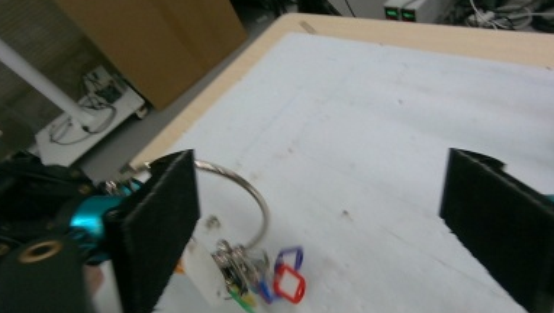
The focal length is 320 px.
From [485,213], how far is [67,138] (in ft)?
7.512

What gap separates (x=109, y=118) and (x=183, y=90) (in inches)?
18.23

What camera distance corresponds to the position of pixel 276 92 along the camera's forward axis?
47.6 centimetres

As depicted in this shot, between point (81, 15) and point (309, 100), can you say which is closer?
point (309, 100)

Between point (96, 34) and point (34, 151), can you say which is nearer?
point (96, 34)

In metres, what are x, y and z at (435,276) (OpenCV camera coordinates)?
(0.127, 0.096, 0.247)

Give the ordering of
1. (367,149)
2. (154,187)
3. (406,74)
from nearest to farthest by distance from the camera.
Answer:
(154,187) < (367,149) < (406,74)

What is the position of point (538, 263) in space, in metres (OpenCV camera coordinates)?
(0.051, 0.021, 0.059)

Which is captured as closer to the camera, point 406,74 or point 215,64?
point 406,74

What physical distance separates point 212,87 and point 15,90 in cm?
205.6

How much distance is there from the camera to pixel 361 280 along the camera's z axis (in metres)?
0.268

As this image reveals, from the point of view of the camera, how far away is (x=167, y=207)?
81 millimetres

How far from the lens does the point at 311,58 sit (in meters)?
0.493

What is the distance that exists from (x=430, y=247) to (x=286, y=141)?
208 millimetres

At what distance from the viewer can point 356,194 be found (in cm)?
31.9

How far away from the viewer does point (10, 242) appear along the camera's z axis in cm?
16.7

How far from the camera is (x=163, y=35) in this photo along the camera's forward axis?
1.710 meters

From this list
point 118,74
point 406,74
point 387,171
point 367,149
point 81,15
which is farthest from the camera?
point 118,74

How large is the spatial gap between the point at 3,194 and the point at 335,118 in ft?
1.046

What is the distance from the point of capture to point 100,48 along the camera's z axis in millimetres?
1575

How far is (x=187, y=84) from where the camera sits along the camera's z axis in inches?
75.43

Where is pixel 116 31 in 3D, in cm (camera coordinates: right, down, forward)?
(-79.2, -62.2, 157.5)

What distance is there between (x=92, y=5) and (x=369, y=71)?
5.069 ft
